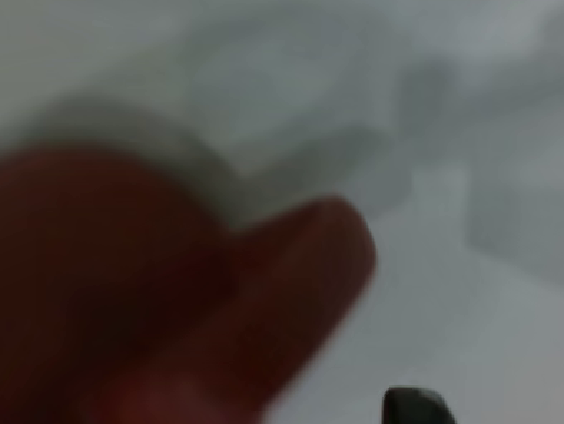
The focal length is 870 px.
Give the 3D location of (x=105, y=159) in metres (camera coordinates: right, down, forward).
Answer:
(-0.040, -0.012, 0.193)

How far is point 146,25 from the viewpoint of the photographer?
0.590ft

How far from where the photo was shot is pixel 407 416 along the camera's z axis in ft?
0.376

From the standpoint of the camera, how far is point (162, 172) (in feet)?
0.635

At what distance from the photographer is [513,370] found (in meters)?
0.189

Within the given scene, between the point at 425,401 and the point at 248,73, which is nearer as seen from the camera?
the point at 425,401

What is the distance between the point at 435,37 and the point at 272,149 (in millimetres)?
41

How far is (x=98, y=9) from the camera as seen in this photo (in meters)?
0.181

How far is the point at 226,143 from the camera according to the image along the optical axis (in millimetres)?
186

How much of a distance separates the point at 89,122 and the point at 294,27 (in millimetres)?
54

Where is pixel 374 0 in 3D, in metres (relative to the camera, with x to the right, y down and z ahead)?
(0.017, -0.039, 0.164)

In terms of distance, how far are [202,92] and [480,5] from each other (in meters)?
0.058

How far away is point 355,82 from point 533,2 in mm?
35

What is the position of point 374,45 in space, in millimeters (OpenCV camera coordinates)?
(17, -32, 168)

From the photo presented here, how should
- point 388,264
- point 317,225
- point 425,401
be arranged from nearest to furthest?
point 425,401, point 317,225, point 388,264

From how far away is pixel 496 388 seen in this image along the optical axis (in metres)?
0.192

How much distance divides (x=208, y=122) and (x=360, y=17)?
0.131 feet

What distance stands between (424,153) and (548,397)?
0.060m

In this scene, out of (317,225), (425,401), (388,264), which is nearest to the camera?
(425,401)

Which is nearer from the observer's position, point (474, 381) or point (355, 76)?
point (355, 76)

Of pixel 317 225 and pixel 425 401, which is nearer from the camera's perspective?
pixel 425 401

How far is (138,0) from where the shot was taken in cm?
17.8

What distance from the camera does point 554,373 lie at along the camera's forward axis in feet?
0.611
